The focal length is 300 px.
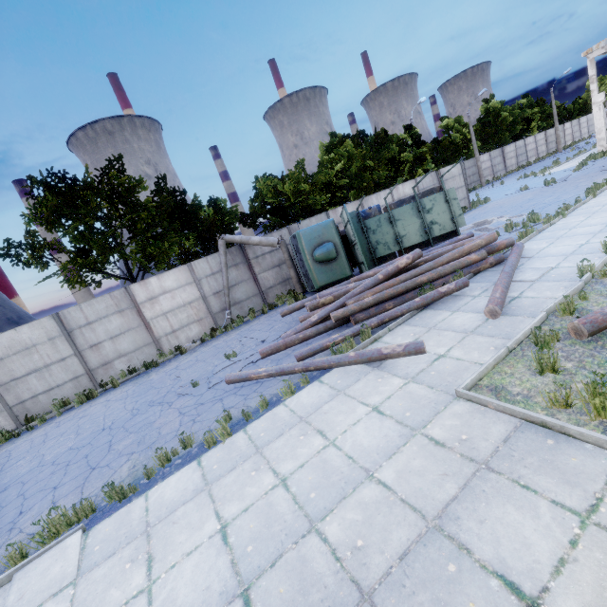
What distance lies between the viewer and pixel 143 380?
1230 cm

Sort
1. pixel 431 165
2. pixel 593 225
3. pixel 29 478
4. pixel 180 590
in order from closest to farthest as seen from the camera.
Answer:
1. pixel 180 590
2. pixel 29 478
3. pixel 593 225
4. pixel 431 165

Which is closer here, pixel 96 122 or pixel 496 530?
pixel 496 530

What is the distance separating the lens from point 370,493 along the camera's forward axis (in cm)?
396

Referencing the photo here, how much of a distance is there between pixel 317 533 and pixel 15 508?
738 centimetres

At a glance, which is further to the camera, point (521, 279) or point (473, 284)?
point (473, 284)

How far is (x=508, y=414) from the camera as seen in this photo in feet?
14.2

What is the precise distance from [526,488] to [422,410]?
1.80 m

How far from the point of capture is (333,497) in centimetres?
411

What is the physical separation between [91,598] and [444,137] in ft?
169

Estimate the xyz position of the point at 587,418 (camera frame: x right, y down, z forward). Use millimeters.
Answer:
(3610, 1465, 3857)

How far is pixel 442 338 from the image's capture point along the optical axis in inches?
276

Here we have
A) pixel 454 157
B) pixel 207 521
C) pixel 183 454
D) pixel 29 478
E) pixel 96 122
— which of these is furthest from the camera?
pixel 96 122

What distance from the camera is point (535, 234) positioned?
11680mm

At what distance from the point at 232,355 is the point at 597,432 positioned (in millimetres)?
9445

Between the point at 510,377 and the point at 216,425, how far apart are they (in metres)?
5.98

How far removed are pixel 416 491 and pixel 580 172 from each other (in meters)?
28.6

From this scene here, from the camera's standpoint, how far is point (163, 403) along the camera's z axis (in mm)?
9320

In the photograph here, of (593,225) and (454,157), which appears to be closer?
(593,225)

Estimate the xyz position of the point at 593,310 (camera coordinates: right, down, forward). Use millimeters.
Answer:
(5672, 139, 5941)

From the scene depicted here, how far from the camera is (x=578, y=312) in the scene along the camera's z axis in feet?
19.9

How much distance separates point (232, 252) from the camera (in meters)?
16.1

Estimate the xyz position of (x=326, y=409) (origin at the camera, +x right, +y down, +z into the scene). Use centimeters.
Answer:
(46, 210, 604)
